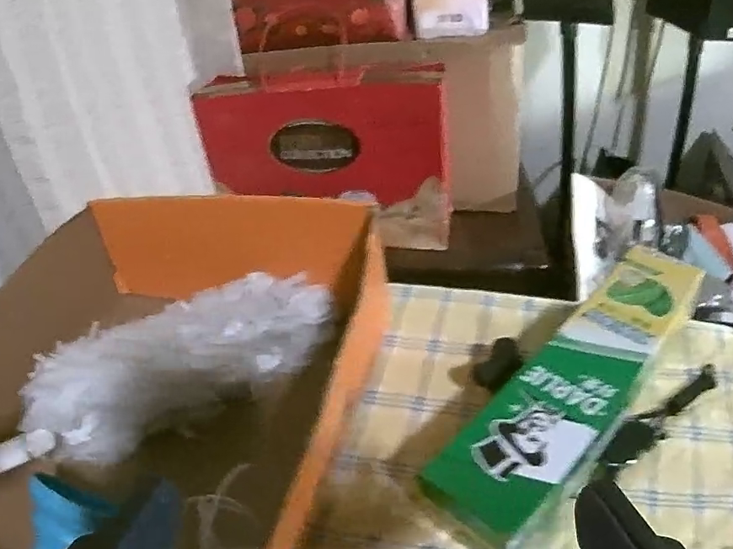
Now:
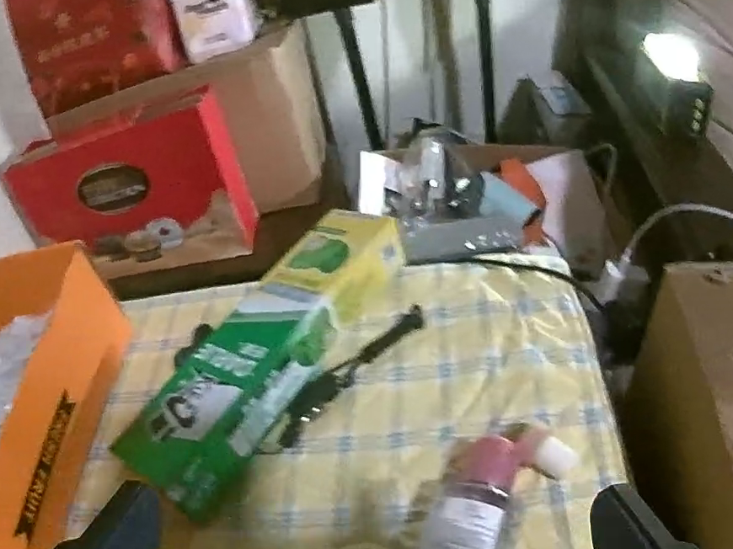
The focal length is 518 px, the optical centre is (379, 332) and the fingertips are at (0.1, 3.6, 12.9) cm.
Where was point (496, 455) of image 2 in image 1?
out of view
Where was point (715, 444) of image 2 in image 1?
out of view
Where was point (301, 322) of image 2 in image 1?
[642, 365]
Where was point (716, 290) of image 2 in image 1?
out of view
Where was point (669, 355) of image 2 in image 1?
out of view
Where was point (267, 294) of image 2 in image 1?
[593, 323]
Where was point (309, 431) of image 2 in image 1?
[617, 479]
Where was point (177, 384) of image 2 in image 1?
[506, 408]
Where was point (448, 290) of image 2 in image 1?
[730, 355]
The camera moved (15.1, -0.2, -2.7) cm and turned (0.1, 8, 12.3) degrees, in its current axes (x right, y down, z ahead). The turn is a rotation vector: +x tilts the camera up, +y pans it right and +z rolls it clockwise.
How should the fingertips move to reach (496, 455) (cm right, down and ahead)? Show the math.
In image 1: out of view, so can't triangulate
Depth by eye ≈ 24.4 cm
Right of the camera ≈ 5.8 cm
Down from the camera ≈ 6.0 cm
Offset = (right, down, depth) − fingertips = (5.8, 6.0, 24.4) − (0.1, 3.6, 12.9) = (5.7, 2.4, 11.5) cm
Between the fingers? no
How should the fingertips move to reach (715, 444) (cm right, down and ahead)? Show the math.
In image 1: out of view, so can't triangulate
Depth by eye ≈ 20.2 cm
Right of the camera ≈ 15.8 cm
Down from the camera ≈ 5.2 cm
Offset = (right, down, depth) − fingertips = (15.8, 5.2, 20.2) − (0.1, 3.6, 12.9) = (15.7, 1.6, 7.3) cm
Between the fingers? no
